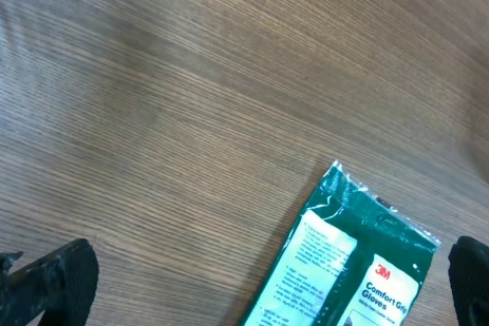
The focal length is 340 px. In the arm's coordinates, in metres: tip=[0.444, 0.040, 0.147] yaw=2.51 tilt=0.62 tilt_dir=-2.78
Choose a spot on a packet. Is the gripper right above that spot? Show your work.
Packet: pixel (349, 271)
Spot straight below the gripper: (191, 196)
Offset right in the image ≈ 0.123 m
Offset up in the image ≈ -0.062 m
Image right, in the arm's axes = (cos(yaw), sin(yaw)) = (cos(2.51), sin(2.51)) = (-0.807, 0.590)
Image up, in the arm's axes = (-sin(yaw), cos(yaw)) = (-0.590, -0.807)
Move = offset right × image right + offset up × image up = 0.123 × (-0.807, 0.590) + (-0.062) × (-0.590, -0.807) = (-0.063, 0.123) m
Goal = tip + move = (0.444, 0.040) + (-0.063, 0.123) = (0.381, 0.163) m
Length of the move = √((-0.063)² + 0.123²) = 0.138 m
Lined up (within 0.02 m)? 0.138 ≥ 0.02, so no
